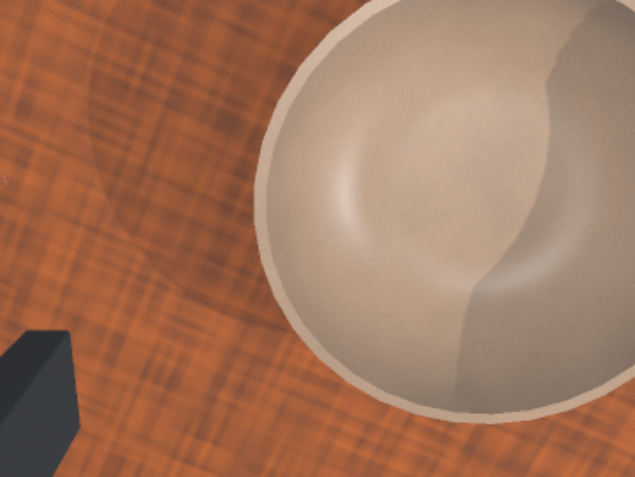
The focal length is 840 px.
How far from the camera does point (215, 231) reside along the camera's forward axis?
247 mm

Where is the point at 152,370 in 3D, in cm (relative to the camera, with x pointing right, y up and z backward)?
(-5.1, -4.1, -26.4)

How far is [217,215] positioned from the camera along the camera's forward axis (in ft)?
0.805

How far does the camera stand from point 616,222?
231 millimetres

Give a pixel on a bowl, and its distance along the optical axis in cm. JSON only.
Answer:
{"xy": [496, 192], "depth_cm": 23.4}

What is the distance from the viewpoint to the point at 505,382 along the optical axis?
23.3 cm

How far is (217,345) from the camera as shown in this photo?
260 mm

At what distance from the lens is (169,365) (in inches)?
10.35

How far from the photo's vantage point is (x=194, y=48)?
22.9 cm

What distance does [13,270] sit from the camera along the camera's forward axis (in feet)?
0.836
